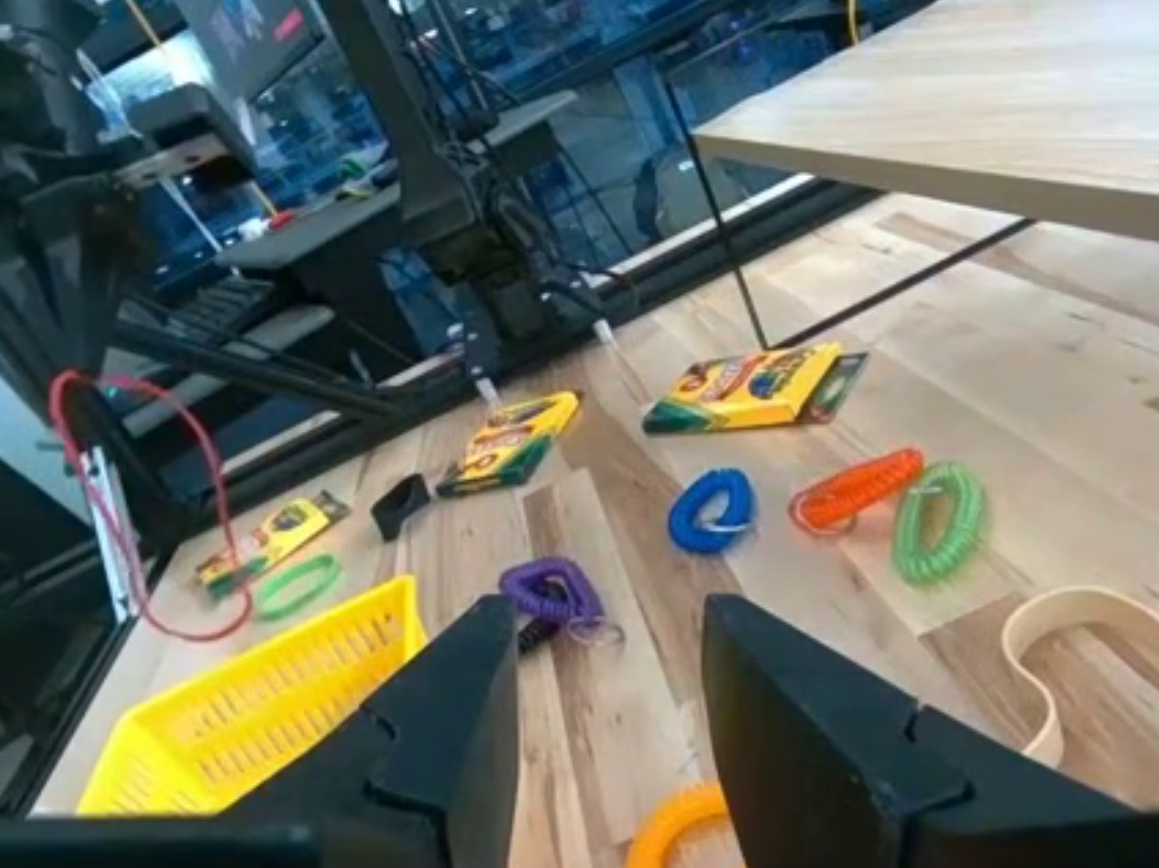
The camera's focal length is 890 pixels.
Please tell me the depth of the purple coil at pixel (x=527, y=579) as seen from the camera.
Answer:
The purple coil at pixel (x=527, y=579) sits about 42.0 centimeters away.
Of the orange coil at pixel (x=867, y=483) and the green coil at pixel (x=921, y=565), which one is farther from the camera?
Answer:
The orange coil is further.
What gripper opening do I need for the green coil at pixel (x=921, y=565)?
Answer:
I'd estimate 3.2 centimeters.
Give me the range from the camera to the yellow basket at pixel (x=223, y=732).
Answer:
Close to 40.4 centimeters.
